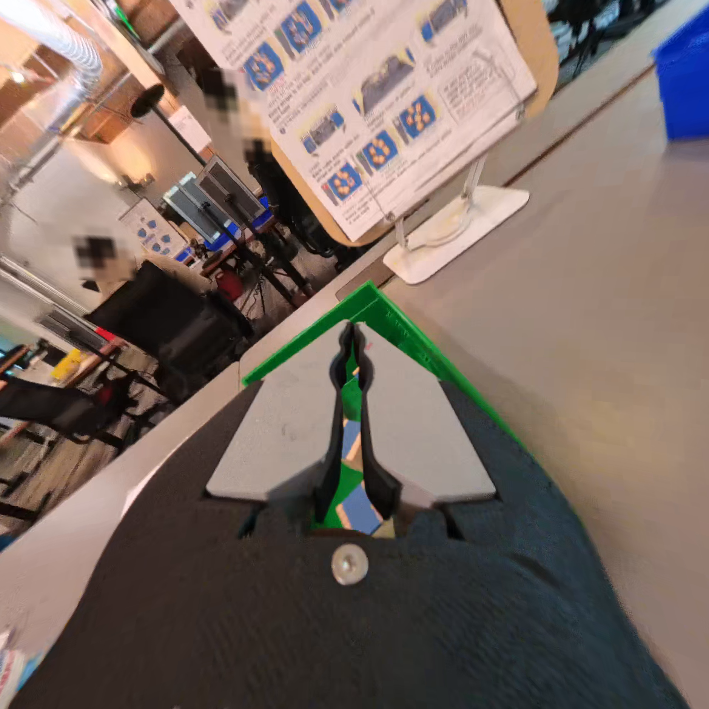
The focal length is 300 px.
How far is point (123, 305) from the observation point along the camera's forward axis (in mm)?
1556

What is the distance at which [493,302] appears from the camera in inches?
14.72

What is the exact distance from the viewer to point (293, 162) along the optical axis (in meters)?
0.376

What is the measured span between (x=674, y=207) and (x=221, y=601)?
478 millimetres

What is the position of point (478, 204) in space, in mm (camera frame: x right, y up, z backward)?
(217, 265, -532)

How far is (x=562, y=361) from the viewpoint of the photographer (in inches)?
11.05

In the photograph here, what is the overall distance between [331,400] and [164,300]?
1904mm

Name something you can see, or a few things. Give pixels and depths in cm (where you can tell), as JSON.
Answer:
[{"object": "white stand", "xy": [453, 233], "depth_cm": 50.7}, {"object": "green bin", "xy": [403, 331]}, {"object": "blue bin", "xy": [693, 80], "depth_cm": 31.5}, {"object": "grey table", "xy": [579, 342], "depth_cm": 28.3}]

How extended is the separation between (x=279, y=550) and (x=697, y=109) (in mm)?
560

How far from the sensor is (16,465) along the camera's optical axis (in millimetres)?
4787

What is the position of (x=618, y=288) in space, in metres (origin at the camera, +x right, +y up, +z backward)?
(0.254, 0.064, -0.293)

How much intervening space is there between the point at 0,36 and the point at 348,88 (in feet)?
17.252

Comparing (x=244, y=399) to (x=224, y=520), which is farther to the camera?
(x=244, y=399)

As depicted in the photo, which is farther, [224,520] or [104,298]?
[104,298]

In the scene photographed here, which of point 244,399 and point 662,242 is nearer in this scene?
point 244,399

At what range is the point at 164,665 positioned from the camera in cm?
4.0

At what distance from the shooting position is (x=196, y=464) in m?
0.070

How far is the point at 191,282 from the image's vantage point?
5.840 ft
